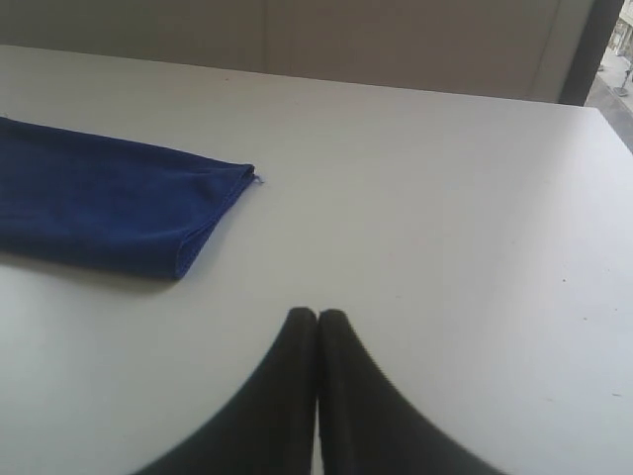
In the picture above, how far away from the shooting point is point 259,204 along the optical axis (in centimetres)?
44.4

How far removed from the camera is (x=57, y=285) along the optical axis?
348mm

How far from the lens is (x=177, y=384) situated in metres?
0.29

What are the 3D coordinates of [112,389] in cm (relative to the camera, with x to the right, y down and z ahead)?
(-11.6, 9.9, 28.1)

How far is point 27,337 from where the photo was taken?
1.014 feet

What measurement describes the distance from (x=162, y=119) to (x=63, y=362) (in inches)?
13.90

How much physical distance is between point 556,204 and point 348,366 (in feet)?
1.45

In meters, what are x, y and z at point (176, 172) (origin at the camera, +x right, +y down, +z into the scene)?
(-0.130, -0.041, 0.459)

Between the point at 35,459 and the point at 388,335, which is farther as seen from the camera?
the point at 388,335

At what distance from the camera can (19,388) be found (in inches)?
11.00

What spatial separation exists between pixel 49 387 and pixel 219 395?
0.10 metres

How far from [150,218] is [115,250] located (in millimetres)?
47

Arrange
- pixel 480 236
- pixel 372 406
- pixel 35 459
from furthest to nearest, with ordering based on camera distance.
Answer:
pixel 480 236 → pixel 35 459 → pixel 372 406

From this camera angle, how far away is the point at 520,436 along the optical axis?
0.27 m

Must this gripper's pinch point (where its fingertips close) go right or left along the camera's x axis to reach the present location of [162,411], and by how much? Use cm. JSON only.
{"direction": "left", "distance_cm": 8.4}

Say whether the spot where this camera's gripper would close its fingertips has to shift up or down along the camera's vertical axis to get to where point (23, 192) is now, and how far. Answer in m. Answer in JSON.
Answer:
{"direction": "up", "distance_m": 0.052}

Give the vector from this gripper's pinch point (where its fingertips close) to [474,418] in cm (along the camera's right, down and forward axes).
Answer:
(9.0, 8.2, 15.6)

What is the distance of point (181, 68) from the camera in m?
0.73

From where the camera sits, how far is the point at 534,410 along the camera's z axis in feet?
0.93

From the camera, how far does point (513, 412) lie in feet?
0.92

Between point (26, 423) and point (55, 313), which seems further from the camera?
point (55, 313)

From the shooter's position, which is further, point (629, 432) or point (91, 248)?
point (91, 248)

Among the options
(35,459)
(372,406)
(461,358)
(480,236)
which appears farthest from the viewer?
(480,236)

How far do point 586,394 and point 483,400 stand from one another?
64 millimetres

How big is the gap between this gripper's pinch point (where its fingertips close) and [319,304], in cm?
22.6

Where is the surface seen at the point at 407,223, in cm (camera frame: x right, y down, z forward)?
(8.2, 0.6, 43.0)

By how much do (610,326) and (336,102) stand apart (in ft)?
1.40
